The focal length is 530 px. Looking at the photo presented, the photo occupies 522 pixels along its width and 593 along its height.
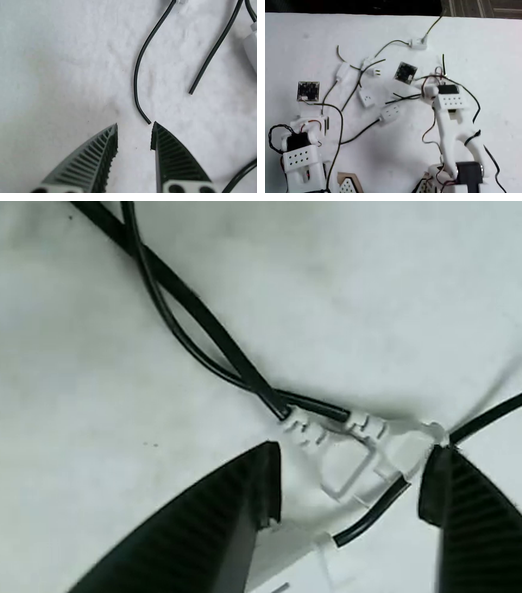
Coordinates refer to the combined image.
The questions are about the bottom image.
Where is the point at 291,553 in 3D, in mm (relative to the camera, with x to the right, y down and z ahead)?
(11, 53, 182)

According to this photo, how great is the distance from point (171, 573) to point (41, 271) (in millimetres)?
100

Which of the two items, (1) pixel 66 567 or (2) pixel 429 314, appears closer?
(1) pixel 66 567

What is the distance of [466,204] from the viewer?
19.5 cm

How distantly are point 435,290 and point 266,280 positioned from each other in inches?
2.70

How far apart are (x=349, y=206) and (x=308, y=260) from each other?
23 millimetres

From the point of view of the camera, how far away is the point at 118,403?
169 millimetres

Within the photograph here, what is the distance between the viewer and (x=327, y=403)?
0.19 m

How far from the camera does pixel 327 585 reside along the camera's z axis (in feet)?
0.62

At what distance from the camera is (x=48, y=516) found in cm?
17.0

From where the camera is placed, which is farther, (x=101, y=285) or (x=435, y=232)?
(x=435, y=232)

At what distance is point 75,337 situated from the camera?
0.527 feet

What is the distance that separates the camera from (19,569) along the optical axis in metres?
0.17

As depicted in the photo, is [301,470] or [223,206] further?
[301,470]

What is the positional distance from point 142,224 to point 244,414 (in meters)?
0.07

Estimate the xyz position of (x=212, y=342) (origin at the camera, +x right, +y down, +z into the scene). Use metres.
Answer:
(-0.015, -0.017, 0.174)

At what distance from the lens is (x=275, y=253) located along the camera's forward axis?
17.4cm
